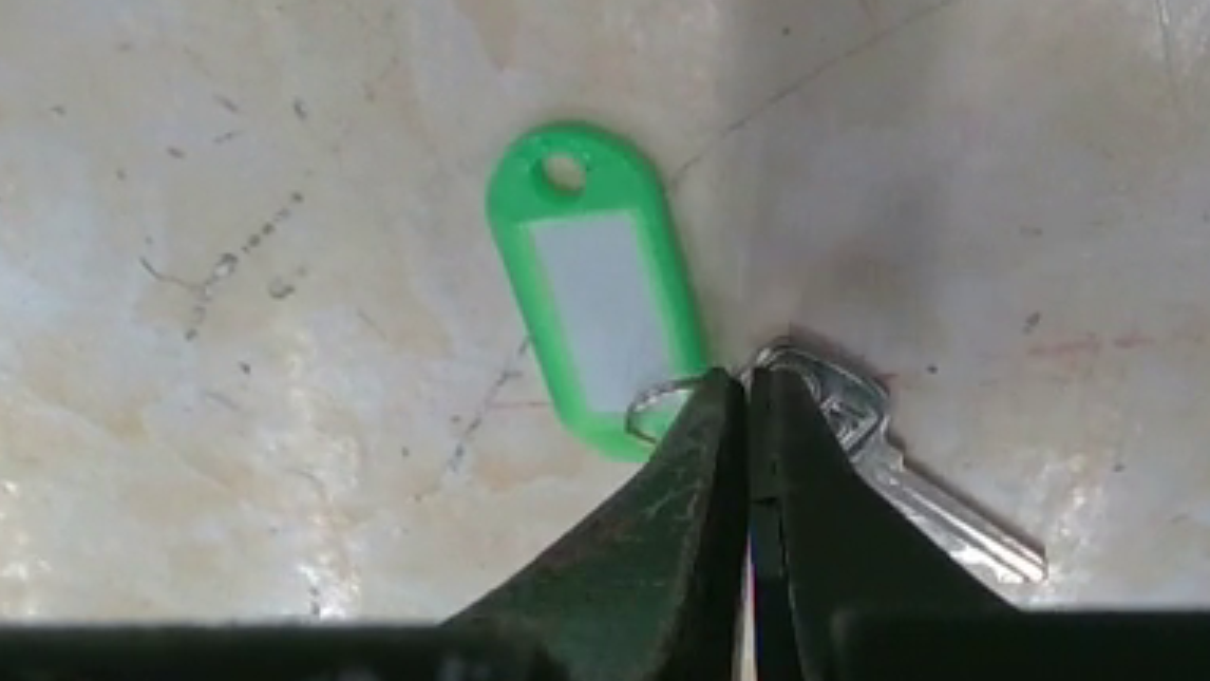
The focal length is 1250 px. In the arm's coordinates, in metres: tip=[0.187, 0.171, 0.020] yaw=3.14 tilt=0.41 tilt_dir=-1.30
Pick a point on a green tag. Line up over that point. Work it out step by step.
Green tag: pixel (581, 223)
Where the gripper would land: (770, 331)
Error right in the image ≈ -0.023 m
Error up in the image ≈ 0.015 m
Image right, in the arm's axes = (cos(yaw), sin(yaw)) = (cos(3.14), sin(3.14)) = (-1.000, 0.002)
Image up, in the arm's axes = (-sin(yaw), cos(yaw)) = (-0.002, -1.000)
Move = error right × image right + error up × image up = -0.023 × (-1.000, 0.002) + 0.015 × (-0.002, -1.000) = (0.023, -0.015) m
New position = tip + move = (0.187, 0.171) + (0.023, -0.015) = (0.210, 0.156) m
Distance to move = √(0.023² + (-0.015)²) = 0.027 m
Lined up already (within 0.02 m)? 0.027 ≥ 0.02, so no
